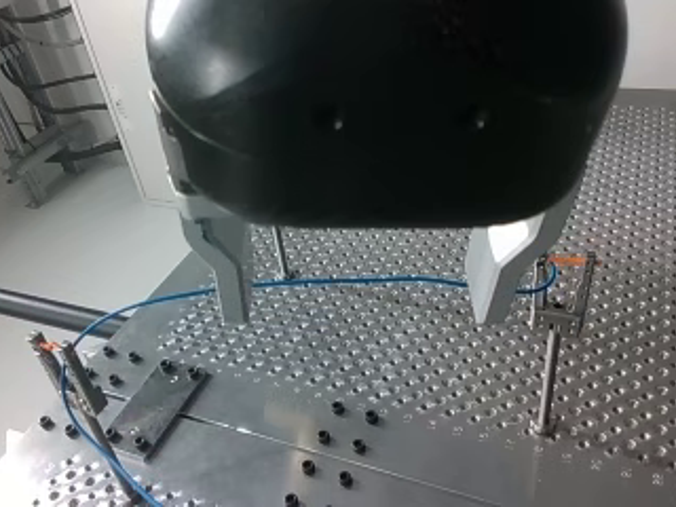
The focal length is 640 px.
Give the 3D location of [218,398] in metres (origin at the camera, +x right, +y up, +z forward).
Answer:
(-0.105, -0.127, 0.559)

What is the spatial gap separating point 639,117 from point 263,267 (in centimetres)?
55.1

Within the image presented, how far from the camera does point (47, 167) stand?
7.927ft

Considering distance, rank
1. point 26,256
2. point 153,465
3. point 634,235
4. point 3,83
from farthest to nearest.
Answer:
point 3,83, point 26,256, point 634,235, point 153,465

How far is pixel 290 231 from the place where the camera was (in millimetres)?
760

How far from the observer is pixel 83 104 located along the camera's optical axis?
2334mm

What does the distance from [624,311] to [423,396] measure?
0.205 metres

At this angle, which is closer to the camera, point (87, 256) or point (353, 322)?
point (353, 322)

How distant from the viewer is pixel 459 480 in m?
0.470

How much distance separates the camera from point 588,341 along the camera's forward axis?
1.863 feet

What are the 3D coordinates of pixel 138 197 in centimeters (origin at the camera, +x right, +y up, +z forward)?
(-71.9, 20.2, 229.5)

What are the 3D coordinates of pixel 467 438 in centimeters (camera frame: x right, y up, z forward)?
(10.0, -14.3, 49.9)

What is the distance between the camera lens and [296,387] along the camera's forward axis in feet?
1.834

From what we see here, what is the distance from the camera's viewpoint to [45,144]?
7.513ft

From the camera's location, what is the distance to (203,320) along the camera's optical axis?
25.46 inches

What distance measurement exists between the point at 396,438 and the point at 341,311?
16.1cm

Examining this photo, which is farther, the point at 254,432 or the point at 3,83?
the point at 3,83

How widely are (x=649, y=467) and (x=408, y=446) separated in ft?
0.556

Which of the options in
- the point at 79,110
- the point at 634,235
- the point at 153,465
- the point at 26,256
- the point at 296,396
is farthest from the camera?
the point at 79,110

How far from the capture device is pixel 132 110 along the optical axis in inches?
78.56

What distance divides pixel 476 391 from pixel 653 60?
784 mm

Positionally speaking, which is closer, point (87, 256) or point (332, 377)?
point (332, 377)

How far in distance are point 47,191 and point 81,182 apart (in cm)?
12.8
